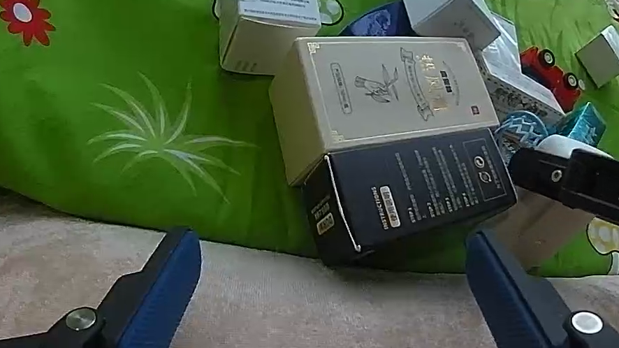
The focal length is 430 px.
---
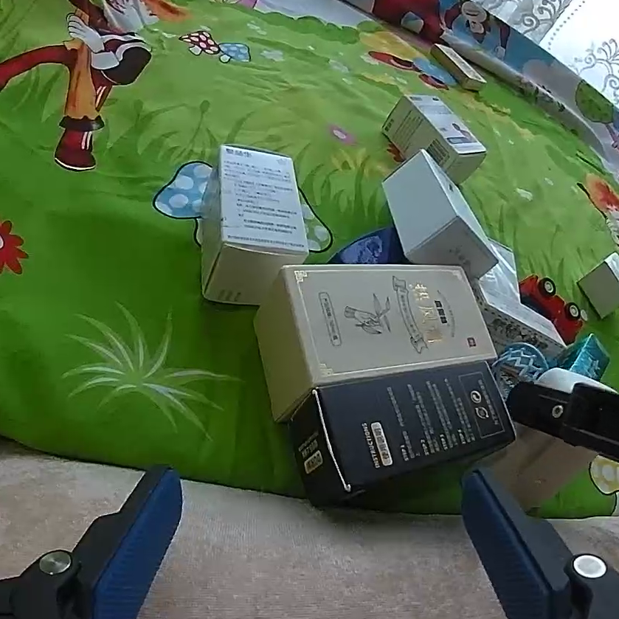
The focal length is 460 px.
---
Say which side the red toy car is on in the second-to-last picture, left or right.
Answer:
right
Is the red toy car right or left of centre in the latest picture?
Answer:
right
